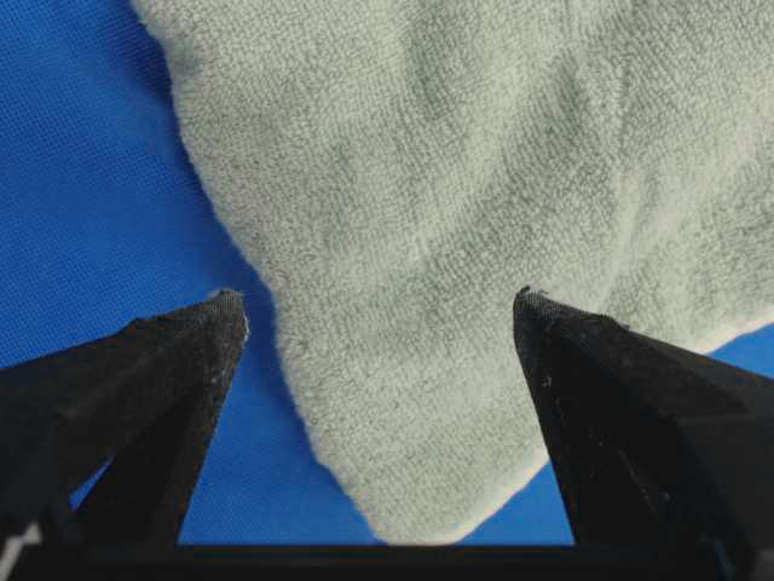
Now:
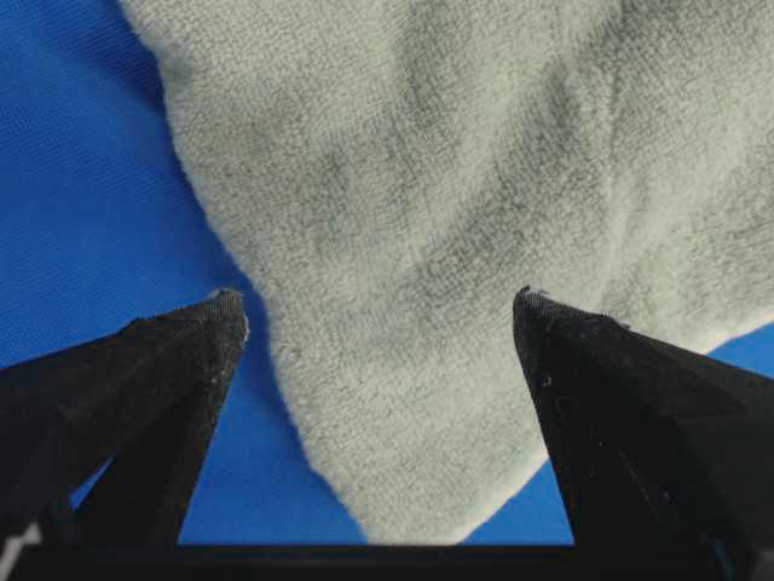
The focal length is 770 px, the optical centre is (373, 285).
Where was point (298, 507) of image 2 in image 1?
[303, 500]
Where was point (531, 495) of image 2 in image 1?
[536, 489]
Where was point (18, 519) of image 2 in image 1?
on the gripper
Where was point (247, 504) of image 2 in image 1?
[253, 496]
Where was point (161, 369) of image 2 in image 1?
on the gripper
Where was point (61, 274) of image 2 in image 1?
[68, 266]
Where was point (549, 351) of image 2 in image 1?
on the gripper
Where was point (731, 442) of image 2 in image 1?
on the gripper
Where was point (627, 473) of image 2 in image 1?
on the gripper
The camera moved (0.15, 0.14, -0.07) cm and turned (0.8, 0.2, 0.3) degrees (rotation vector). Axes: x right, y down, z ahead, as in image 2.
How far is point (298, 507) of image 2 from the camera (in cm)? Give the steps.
In image 1: (303, 500)
Lens distortion: small
With the camera's turn undone = (303, 500) rotated by (-0.8, -0.2, -0.3) degrees = (301, 512)
Disparity in y = 512 − 507 = 5 px, too small to triangulate
Depth by eye ≈ 24.9 cm
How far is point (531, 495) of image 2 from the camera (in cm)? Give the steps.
In image 1: (536, 489)
Lens distortion: small
With the camera's turn undone = (536, 489) rotated by (-0.8, -0.2, -0.3) degrees = (535, 500)
Disparity in y = 500 − 495 = 5 px, too small to triangulate
Depth by eye ≈ 26.5 cm
